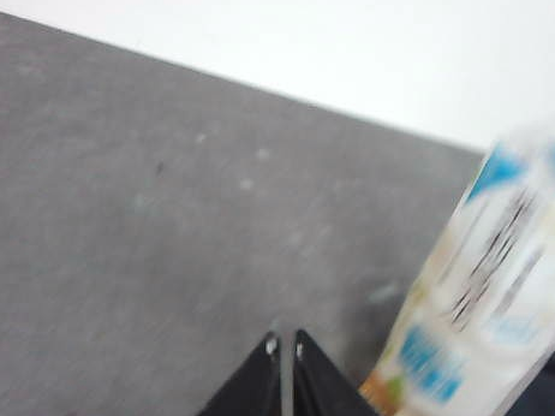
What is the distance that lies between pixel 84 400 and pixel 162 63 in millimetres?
513

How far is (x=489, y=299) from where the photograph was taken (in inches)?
8.38

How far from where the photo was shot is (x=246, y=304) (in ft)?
1.168

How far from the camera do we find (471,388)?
231mm

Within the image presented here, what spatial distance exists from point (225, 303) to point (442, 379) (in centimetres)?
15.7

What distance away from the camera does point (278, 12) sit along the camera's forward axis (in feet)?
2.200

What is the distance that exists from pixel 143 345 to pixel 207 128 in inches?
12.27

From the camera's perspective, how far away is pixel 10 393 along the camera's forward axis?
0.254m

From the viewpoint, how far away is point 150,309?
32.6 centimetres

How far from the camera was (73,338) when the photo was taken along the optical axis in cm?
29.1

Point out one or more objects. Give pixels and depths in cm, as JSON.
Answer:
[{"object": "pale bottle", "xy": [519, 266], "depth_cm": 20.3}]

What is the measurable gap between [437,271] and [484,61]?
56.0cm

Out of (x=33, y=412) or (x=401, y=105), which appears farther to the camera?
(x=401, y=105)

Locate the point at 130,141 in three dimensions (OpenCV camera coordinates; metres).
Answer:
(-0.132, -0.060, 0.493)

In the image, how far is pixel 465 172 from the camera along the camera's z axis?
0.700 metres

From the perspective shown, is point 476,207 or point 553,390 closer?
point 476,207

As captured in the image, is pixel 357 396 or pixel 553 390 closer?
pixel 357 396

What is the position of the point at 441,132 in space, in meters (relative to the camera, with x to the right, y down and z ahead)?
(0.230, -0.106, 0.765)
